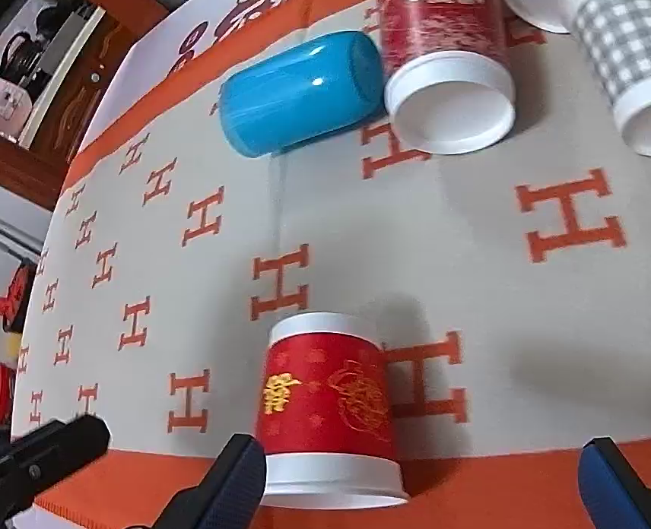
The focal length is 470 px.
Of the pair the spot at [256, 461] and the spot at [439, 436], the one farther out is the spot at [439, 436].
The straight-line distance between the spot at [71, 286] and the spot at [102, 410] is 210 mm.
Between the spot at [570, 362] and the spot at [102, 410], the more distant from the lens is the spot at [102, 410].
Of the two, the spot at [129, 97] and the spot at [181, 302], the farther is the spot at [129, 97].
